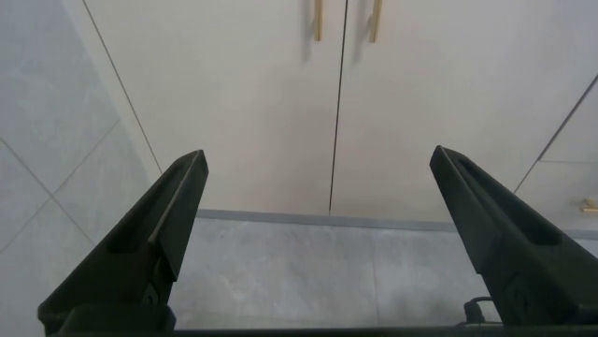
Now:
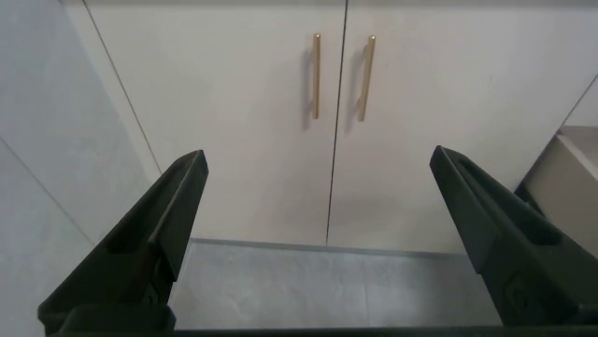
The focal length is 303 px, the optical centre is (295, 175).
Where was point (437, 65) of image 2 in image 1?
out of view
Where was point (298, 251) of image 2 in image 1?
[298, 225]
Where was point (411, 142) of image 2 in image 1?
[431, 76]
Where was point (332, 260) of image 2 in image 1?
[335, 235]
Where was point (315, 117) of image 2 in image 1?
[317, 38]
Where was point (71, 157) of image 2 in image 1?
[18, 82]
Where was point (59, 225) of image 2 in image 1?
[0, 162]
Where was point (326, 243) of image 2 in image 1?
[329, 213]
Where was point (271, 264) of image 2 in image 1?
[268, 239]
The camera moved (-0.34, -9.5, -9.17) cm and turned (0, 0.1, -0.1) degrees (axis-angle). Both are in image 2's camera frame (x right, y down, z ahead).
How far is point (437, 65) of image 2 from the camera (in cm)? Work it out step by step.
Match in image 1: out of view, so can't triangulate
Depth ≈ 45.7 cm
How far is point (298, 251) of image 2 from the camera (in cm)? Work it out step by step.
Match in image 1: (298, 225)
Lens distortion: small
With the camera's turn undone = (298, 225) rotated by (0, -0.1, 0.1) degrees = (297, 225)
Parallax in y = 225 - 251 = -26 px
Pixels from centre = 225 - 175 = 50 px
Depth = (focal length × move down - pixels from centre × move ahead) / parallax = (303 × (-9.5) - 50 × (-9.17)) / (-26) = (-2878.5 - (-458.5)) / (-26) = -2420 / (-26) = 93.1 cm
